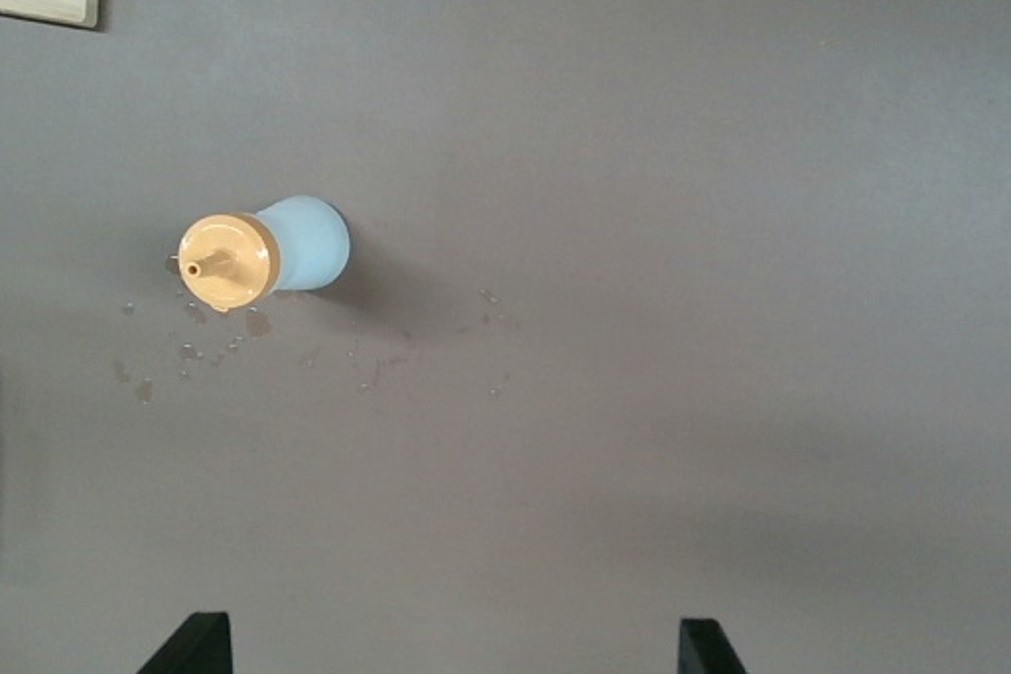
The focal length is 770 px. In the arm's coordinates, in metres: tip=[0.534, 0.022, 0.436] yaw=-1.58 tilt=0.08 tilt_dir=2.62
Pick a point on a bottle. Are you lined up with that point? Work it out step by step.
Bottle: at (261, 253)
Spot straight below the gripper: (513, 330)
Error right in the picture ≈ -0.137 m
Error up in the picture ≈ 0.070 m
Picture right, in the arm's axes = (cos(yaw), sin(yaw)) = (cos(-1.58), sin(-1.58)) = (-0.009, -1.000)
Picture up, in the arm's axes = (-sin(yaw), cos(yaw)) = (1.000, -0.009)
Move = error right × picture right + error up × picture up = -0.137 × (-0.009, -1.000) + 0.070 × (1.000, -0.009) = (0.071, 0.136) m
New position = tip + move = (0.534, 0.022) + (0.071, 0.136) = (0.605, 0.158) m
Length of the move = √(0.071² + 0.136²) = 0.153 m
Lined up (within 0.02 m)? 0.153 ≥ 0.02, so no
